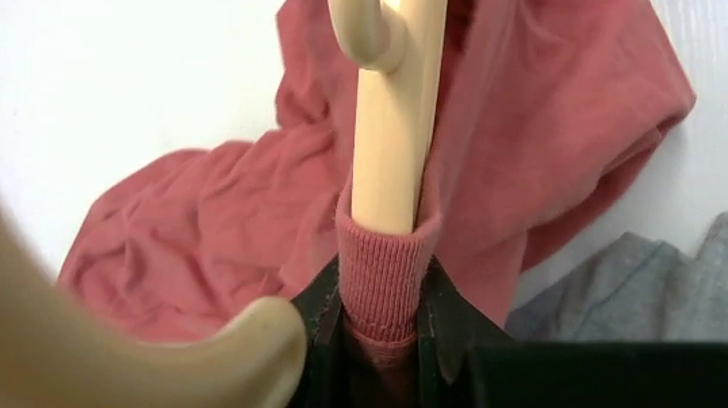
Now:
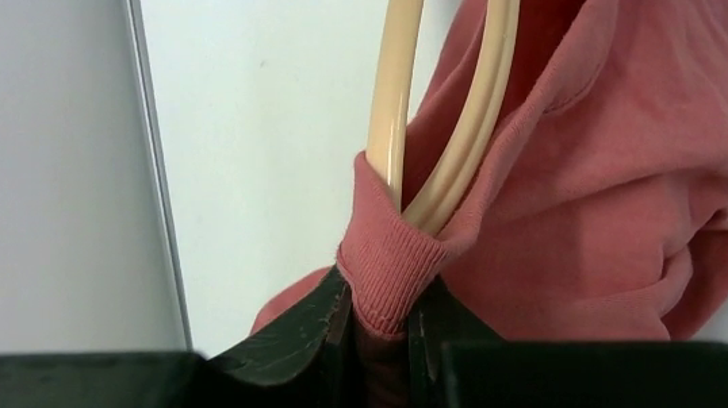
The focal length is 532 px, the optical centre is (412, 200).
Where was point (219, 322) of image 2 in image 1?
[45, 227]
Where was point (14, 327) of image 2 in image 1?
out of view
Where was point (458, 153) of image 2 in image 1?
moved
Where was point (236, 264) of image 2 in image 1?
[64, 155]
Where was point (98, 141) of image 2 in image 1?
out of view
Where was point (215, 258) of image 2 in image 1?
[37, 151]
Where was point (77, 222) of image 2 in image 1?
out of view
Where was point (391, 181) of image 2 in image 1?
moved
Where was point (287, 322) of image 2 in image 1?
on the gripper
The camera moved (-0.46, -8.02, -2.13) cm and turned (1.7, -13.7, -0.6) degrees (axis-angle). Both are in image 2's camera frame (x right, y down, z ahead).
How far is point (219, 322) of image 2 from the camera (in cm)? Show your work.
In image 1: (45, 227)
Lens distortion: small
With the camera's turn undone = (45, 227) rotated by (-1.7, 13.7, 0.6) degrees = (208, 236)
Parallax in y = 236 - 322 = -86 px
Pixels from centre = 236 - 200 = 36 px
Depth = (focal length · move down - pixels from centre · move ahead) / parallax = (532 · (-8.02) - 36 · (-2.13)) / (-86) = (-4266.64 - (-76.68)) / (-86) = -4189.96 / (-86) = 48.7 cm
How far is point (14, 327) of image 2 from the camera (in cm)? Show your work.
In image 1: out of view, so can't triangulate
Depth by eye ≈ 44.3 cm
